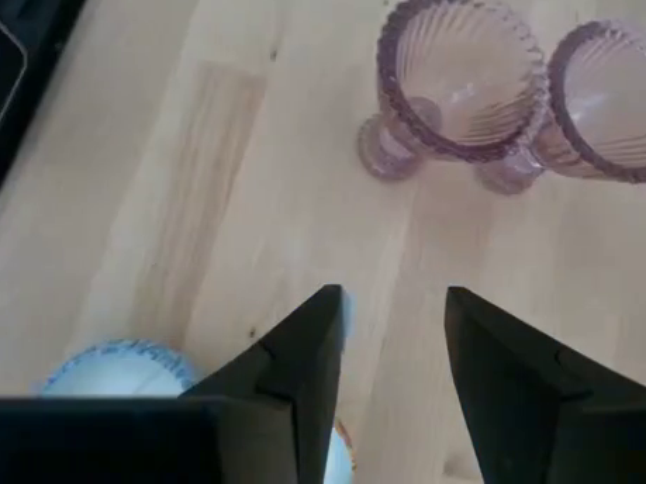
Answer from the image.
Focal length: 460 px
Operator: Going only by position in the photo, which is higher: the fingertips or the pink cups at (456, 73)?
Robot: the pink cups at (456, 73)
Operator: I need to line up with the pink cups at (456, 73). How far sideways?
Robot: 1.1 inches to the right
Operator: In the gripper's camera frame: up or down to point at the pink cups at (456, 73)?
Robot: up
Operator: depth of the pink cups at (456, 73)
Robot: 7.0 inches
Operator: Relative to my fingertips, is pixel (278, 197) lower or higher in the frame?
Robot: higher
